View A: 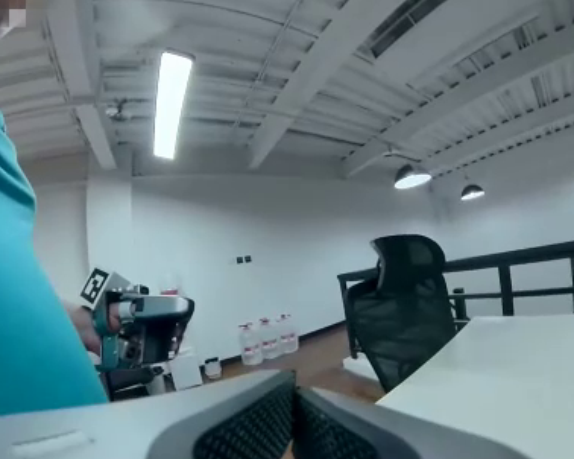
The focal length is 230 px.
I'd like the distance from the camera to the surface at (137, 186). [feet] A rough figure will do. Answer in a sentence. The picture puts the surface at (137, 186) at a depth of 10ft.
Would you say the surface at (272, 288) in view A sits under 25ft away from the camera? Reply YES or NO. YES.
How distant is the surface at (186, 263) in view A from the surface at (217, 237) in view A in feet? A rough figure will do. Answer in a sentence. Taking depth into account, the surface at (217, 237) in view A and the surface at (186, 263) in view A are 2ft apart.
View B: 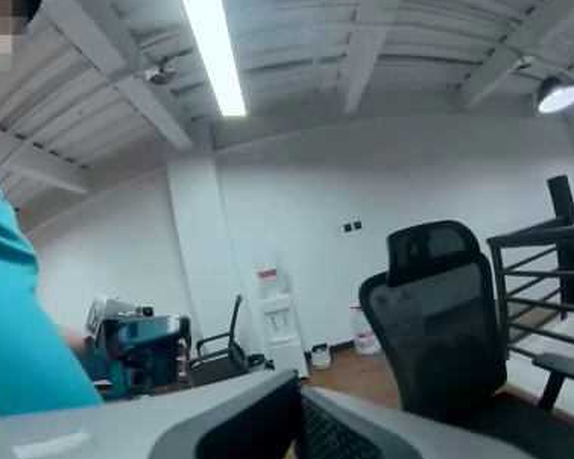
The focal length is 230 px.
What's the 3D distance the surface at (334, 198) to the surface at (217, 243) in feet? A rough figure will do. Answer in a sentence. The surface at (334, 198) and the surface at (217, 243) sit about 5ft from each other.
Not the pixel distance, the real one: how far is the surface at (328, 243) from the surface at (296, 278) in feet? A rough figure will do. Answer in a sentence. The distance from the surface at (328, 243) to the surface at (296, 278) is 2ft.
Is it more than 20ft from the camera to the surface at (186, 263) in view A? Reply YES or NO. NO.
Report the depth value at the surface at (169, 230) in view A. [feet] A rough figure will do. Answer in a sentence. Along the camera's viewing axis, the surface at (169, 230) in view A is 10ft out.
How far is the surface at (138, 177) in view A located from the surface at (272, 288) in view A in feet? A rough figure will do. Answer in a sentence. The estimated distance from the surface at (272, 288) in view A to the surface at (138, 177) in view A is 8ft.
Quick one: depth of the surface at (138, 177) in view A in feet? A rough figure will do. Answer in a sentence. From where the picture was taken, the surface at (138, 177) in view A is about 10ft away.
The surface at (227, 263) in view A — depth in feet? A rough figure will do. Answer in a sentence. The surface at (227, 263) in view A has a depth from the camera of 11ft.
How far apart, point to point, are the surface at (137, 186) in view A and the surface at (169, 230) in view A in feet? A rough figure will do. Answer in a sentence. The surface at (169, 230) in view A lies at a distance from the surface at (137, 186) in view A of about 3ft.
